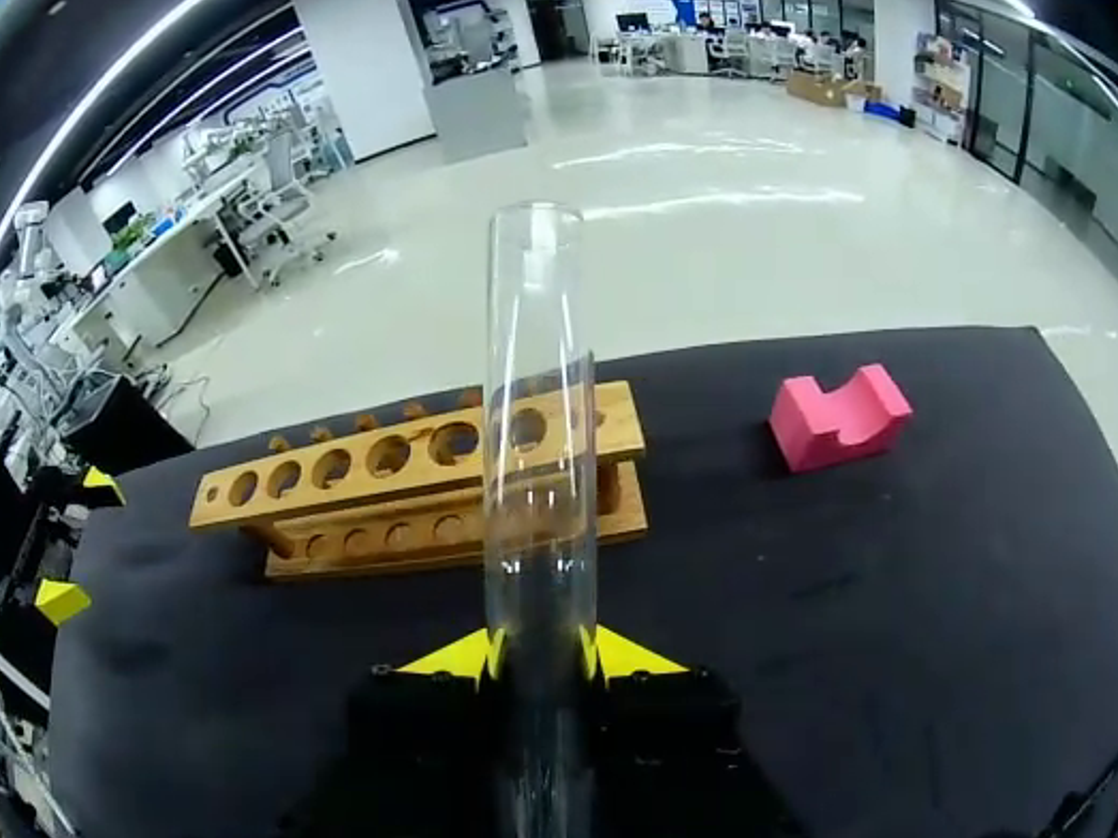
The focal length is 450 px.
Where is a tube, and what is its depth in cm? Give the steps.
Pixel: (537, 396)
Endpoints: (486, 588), (595, 588)
Size in pixels = 595 - 486 = 109 px
Actual size ≈ 2.4 cm
Depth = focal length · actual size / size in pixels = 450 · 2.4 / 109 = 9.9 cm
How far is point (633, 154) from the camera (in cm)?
253.9
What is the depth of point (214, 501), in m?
0.191
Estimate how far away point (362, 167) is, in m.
3.680
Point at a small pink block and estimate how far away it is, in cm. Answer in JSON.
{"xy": [824, 428], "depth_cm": 20.9}
